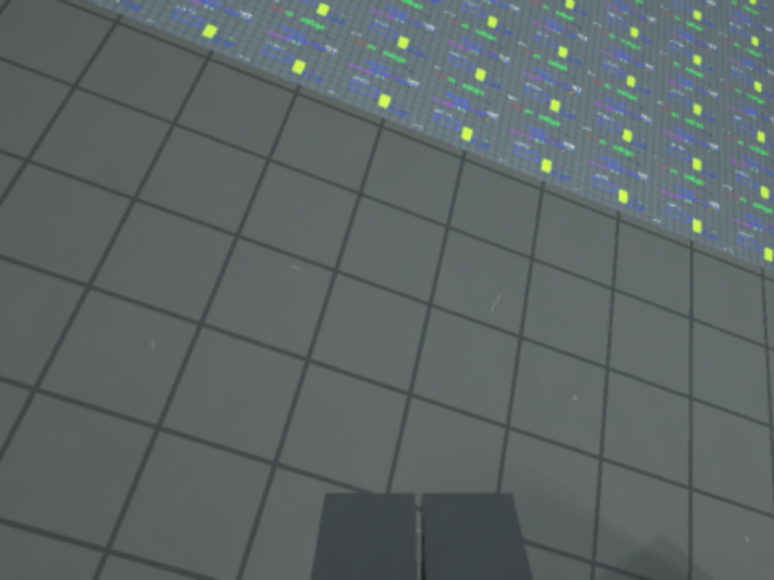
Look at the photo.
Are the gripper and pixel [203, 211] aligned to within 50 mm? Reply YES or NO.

NO.

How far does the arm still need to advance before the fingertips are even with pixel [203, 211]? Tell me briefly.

129 mm.

